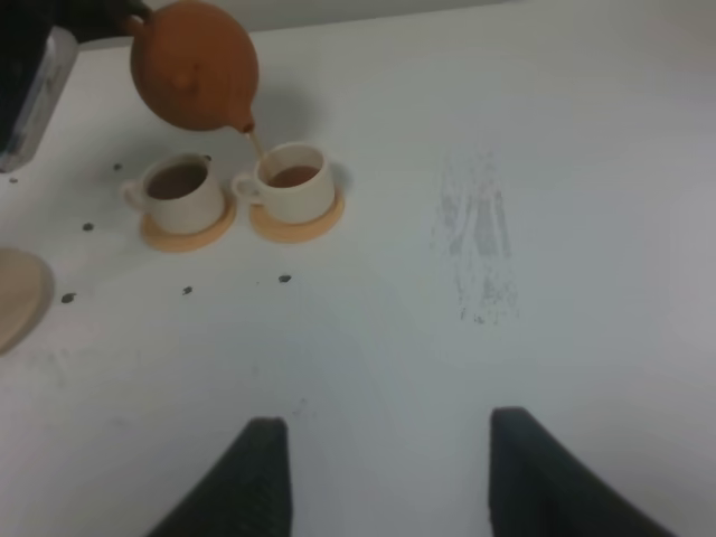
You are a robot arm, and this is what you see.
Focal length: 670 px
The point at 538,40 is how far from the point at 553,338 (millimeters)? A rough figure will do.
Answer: 335
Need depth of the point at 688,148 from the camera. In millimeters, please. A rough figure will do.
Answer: 507
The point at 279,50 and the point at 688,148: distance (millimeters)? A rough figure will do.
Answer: 391
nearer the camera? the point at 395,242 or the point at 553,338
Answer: point at 553,338
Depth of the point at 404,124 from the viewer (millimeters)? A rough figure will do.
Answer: 576
